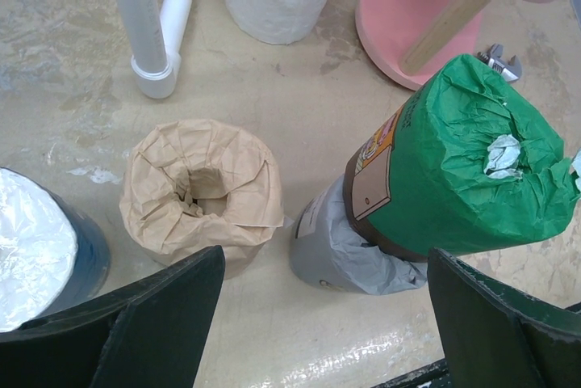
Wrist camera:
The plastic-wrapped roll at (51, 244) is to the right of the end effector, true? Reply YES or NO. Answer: NO
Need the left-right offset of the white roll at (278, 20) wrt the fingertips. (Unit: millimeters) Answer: Estimate: 62 millimeters to the left.
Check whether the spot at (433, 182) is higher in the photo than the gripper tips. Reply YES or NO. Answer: YES.
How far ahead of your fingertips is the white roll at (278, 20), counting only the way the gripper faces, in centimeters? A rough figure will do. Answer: Still 31 centimeters.
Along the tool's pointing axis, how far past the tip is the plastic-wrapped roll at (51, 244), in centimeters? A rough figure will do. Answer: 4 centimeters ahead.
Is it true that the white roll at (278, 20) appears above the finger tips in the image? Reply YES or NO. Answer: YES.
